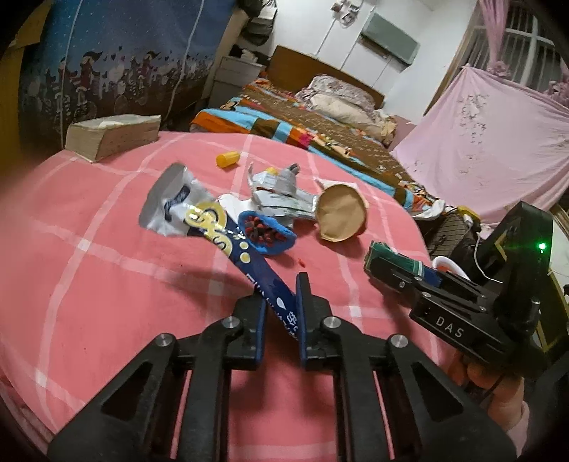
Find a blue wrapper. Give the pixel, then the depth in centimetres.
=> (248, 263), 10 cm
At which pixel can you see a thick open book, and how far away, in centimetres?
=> No thick open book in view
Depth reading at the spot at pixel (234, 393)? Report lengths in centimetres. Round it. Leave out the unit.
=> 9
